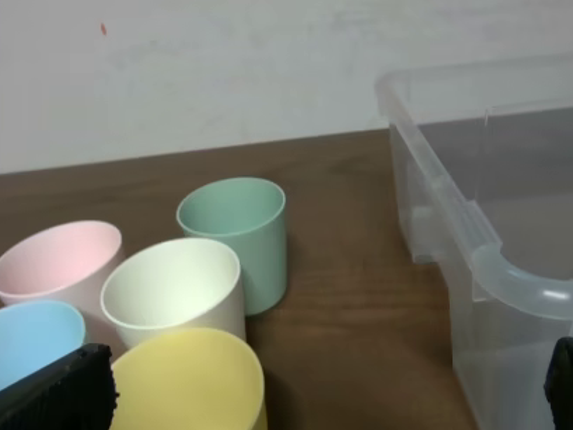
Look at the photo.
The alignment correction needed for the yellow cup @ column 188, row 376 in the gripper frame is 6.5 centimetres left and 10.4 centimetres down.
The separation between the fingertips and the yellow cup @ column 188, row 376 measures 15.5 centimetres.
